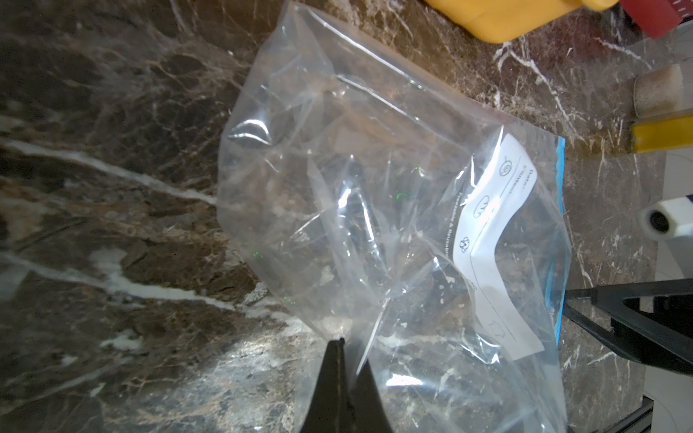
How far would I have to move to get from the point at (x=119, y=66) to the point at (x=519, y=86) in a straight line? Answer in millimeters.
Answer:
290 mm
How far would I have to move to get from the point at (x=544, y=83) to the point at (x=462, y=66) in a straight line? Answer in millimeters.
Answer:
127 mm
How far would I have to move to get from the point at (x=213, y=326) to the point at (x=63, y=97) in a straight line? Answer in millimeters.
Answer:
104 mm
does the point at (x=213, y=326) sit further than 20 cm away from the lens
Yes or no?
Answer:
no
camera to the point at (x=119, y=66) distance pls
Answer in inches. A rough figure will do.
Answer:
4 in
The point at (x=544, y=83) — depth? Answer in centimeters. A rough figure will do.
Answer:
25 cm
